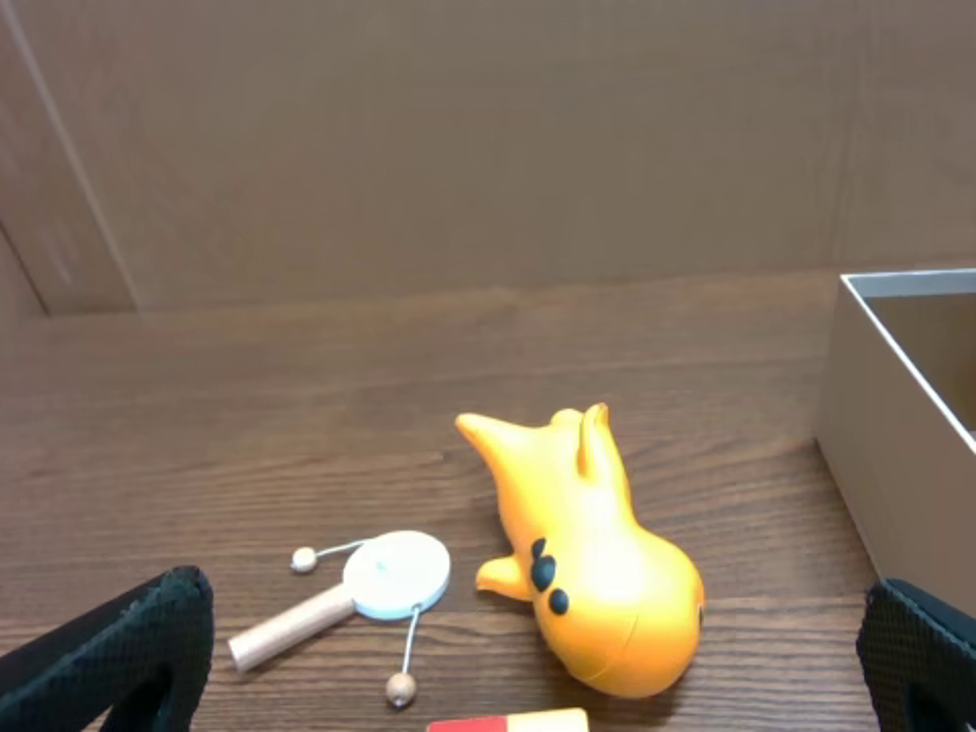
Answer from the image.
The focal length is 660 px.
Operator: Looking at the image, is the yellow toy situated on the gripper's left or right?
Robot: right
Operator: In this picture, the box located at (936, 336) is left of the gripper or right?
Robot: right
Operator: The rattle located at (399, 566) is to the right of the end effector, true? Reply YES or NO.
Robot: NO
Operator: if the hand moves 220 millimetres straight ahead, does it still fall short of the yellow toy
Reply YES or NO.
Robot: NO
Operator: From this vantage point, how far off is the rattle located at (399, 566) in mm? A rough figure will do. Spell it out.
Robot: three hundred thirteen millimetres
